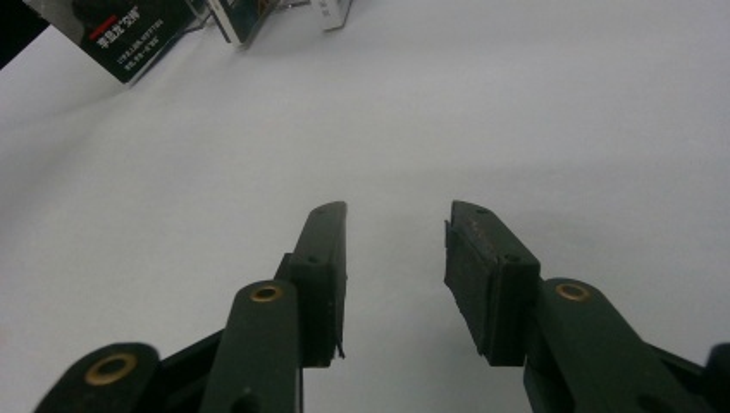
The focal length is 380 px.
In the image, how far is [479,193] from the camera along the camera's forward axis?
153 mm

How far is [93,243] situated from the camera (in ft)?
0.708

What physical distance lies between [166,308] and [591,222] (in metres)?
0.181

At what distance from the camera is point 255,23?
0.978 ft

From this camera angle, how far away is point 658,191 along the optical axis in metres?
0.130

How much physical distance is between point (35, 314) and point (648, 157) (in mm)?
297

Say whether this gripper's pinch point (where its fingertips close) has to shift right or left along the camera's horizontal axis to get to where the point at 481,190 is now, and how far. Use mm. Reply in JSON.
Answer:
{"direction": "right", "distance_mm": 39}

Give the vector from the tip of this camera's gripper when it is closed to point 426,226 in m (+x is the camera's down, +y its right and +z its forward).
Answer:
(0.001, 0.016, 0.040)

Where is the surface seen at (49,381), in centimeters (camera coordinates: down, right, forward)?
(7.9, -14.3, 16.9)

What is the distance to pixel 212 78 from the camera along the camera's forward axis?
0.941 feet

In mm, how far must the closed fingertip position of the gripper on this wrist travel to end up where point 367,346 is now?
48

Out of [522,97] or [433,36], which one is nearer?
[522,97]

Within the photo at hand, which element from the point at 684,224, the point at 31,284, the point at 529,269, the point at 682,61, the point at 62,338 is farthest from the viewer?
the point at 31,284

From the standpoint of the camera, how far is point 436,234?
14.8 centimetres

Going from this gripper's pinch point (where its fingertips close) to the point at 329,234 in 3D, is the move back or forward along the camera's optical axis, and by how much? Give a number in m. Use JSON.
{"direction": "back", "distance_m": 0.028}

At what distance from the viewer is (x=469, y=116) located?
0.179m

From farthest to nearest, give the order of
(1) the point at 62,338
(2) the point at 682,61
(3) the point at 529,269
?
(1) the point at 62,338 > (2) the point at 682,61 > (3) the point at 529,269

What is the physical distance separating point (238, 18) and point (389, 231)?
221 millimetres

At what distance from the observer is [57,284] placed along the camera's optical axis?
206mm

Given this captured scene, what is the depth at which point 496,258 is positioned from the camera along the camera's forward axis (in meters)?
0.072

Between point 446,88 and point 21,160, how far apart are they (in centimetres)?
35.5

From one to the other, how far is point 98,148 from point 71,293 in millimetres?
131

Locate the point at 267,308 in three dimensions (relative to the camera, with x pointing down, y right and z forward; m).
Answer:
(0.018, -0.017, 0.065)

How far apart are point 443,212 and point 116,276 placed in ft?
0.559

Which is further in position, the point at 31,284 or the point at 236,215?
the point at 31,284

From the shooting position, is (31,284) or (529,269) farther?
(31,284)

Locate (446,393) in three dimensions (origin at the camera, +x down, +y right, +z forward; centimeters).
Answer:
(5.8, 2.6, 11.6)
